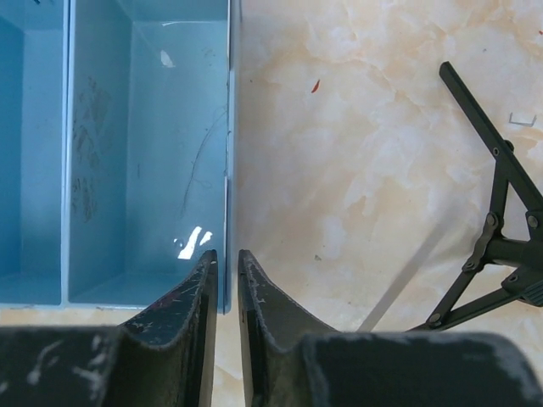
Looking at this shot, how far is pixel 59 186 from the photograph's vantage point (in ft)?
0.734

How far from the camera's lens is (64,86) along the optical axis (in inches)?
6.04

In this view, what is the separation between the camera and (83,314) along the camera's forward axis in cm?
22.7

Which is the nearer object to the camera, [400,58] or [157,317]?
[157,317]

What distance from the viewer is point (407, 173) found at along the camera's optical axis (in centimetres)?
22.7

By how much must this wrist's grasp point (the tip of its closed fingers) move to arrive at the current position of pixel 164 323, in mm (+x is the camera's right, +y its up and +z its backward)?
(-5, -4, 73)

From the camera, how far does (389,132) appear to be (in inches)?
8.95

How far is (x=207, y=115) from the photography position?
8.74 inches

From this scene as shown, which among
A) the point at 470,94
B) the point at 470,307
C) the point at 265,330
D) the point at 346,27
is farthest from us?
the point at 346,27

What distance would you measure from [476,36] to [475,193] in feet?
0.307

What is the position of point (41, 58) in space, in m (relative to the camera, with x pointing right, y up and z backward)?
(-0.149, 0.095, -0.224)

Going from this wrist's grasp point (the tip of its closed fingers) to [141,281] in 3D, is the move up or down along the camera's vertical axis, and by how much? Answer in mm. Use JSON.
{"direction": "down", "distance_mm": 23}

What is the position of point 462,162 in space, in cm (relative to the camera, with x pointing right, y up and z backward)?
(11.2, 2.4, -22.7)

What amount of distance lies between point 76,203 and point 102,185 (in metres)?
0.029

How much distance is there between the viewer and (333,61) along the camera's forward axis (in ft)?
0.748

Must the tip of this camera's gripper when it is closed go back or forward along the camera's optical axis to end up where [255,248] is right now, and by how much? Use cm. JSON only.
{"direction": "forward", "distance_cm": 7.9}

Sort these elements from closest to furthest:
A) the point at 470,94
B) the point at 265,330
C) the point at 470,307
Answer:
the point at 265,330
the point at 470,307
the point at 470,94

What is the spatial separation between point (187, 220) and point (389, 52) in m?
0.159

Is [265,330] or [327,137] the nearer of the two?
[265,330]

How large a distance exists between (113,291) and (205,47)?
0.501 feet

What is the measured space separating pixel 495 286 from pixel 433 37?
152 mm

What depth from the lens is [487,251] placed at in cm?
20.8

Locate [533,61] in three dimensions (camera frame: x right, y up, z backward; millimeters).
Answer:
(152, 83, -228)

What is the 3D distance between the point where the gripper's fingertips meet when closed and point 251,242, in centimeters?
7.9

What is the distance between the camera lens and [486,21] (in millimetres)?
228

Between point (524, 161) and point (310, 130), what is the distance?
12.6 centimetres

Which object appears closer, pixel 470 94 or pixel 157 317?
pixel 157 317
